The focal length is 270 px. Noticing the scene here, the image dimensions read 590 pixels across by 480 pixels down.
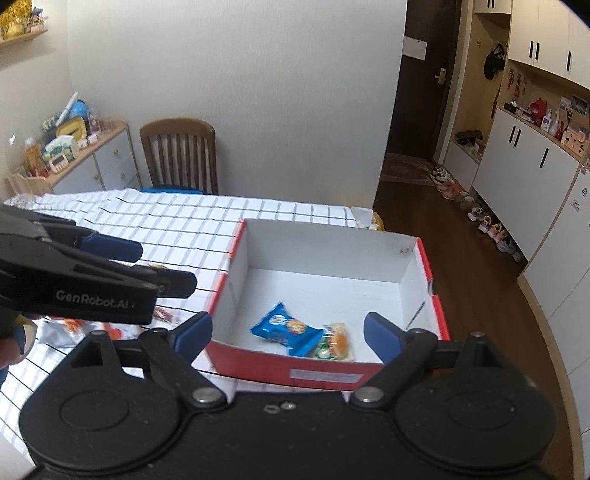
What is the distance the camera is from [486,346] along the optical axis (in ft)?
0.240

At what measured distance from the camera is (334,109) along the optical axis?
1035 mm

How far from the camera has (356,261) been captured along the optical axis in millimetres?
426

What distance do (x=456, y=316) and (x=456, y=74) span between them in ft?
7.495

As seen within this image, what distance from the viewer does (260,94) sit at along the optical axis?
1.002 metres

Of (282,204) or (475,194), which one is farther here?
(475,194)

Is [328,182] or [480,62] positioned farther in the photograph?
[480,62]

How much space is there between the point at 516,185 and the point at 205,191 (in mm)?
1990

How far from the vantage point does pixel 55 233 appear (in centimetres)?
14.1

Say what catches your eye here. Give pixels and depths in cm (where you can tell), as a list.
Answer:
- clear packet [336,345]
- blue cookie packet [286,329]: 33.1 cm
- cloth [177,222]: 55.0 cm
- wooden chair [179,155]: 116.7 cm

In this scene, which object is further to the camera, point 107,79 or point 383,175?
point 383,175

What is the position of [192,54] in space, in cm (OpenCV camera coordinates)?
(-40.3, -82.0, 86.7)

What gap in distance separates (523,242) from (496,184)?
51.6cm

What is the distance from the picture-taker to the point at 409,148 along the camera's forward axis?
100.55 inches

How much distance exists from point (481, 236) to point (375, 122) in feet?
4.505

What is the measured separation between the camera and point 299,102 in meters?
1.021

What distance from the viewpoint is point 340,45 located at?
2.761 ft

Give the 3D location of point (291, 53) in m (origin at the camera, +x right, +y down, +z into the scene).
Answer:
(0.007, -0.784, 0.879)
